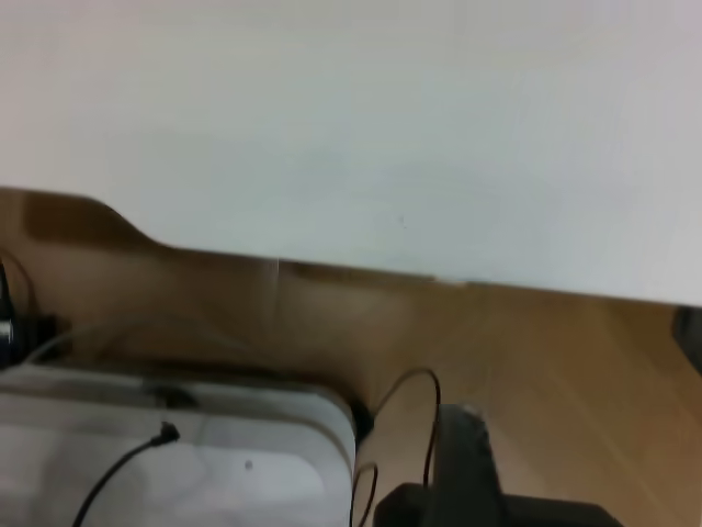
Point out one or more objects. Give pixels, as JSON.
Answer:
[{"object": "white box", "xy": [165, 450]}]

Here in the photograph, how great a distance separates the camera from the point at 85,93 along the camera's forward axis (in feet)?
1.36

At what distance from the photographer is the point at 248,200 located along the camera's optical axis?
41.7 cm

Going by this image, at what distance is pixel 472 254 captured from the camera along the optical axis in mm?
415

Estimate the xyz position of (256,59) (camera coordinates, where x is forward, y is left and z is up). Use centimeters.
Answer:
(41.3, 5.5, 12.9)

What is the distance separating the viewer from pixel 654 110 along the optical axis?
41.0cm

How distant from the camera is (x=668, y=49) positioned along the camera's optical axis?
408 mm

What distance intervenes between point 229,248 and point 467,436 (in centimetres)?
32.6

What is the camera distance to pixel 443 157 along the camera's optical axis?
16.27 inches

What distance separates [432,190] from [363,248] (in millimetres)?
56

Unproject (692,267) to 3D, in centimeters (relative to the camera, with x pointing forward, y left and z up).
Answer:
(41.2, -21.3, 0.1)

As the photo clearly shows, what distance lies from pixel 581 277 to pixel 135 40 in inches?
12.26

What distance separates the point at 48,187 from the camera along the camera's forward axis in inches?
16.47

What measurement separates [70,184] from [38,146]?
31 millimetres

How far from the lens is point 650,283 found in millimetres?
413
